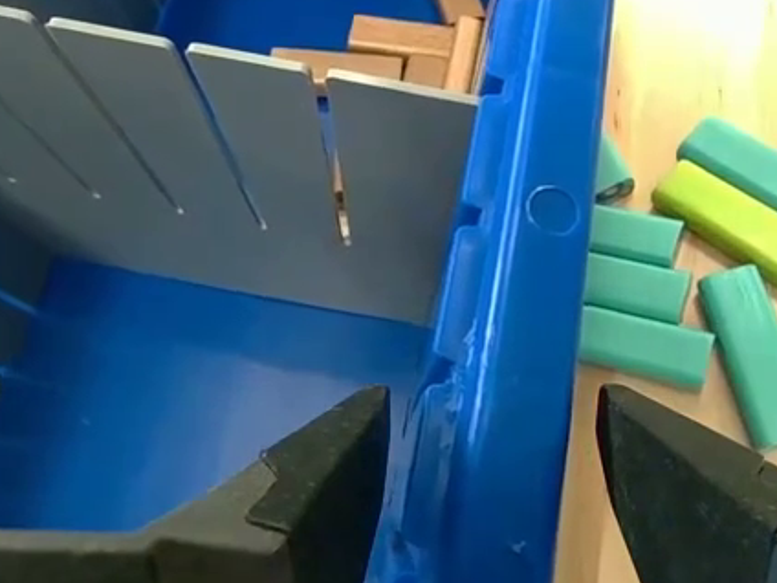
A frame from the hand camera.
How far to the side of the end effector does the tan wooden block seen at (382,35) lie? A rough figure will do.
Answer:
5 centimetres left or so.
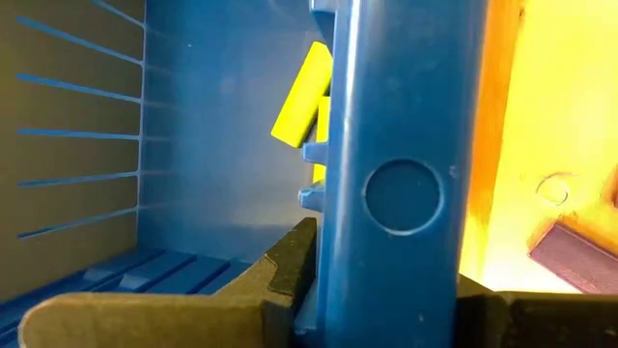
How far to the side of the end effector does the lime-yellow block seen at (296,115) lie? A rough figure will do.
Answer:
2 centimetres left or so.
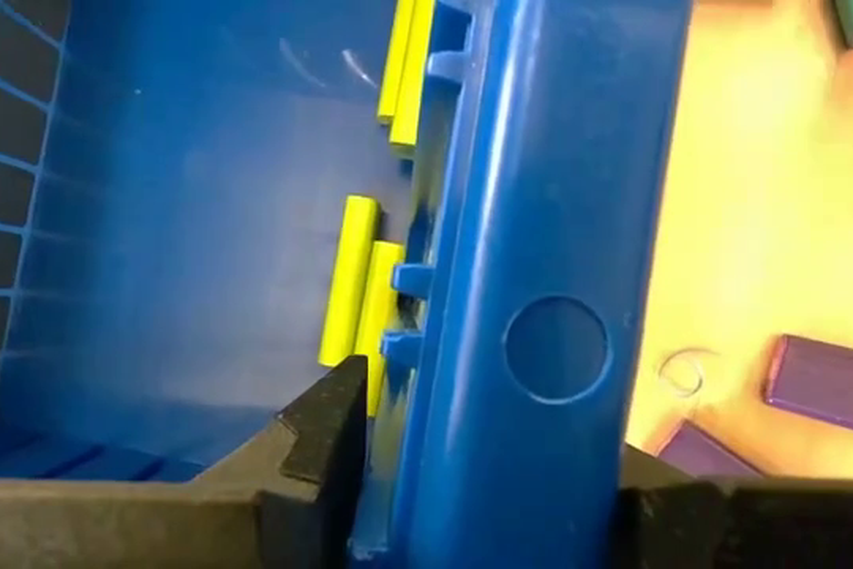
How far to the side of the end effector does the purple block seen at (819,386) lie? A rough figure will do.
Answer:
13 centimetres right or so.
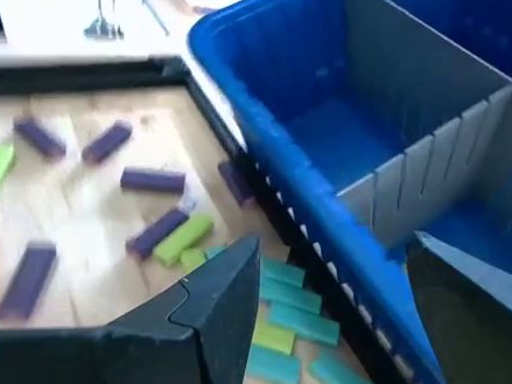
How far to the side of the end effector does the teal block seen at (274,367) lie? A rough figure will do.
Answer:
3 centimetres left or so.
